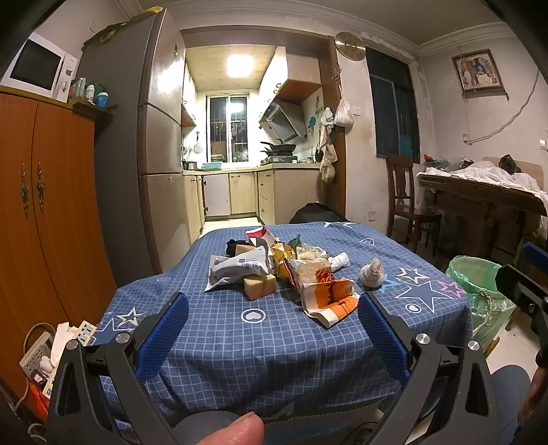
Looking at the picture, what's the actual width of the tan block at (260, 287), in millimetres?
43 millimetres

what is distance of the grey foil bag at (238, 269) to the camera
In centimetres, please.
39.9 centimetres

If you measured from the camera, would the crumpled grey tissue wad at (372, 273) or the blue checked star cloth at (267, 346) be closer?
the blue checked star cloth

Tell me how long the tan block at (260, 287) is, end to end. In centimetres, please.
6.3 centimetres

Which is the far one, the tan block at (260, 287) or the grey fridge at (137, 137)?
the grey fridge

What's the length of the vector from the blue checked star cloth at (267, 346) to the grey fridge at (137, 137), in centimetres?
102.9 centimetres

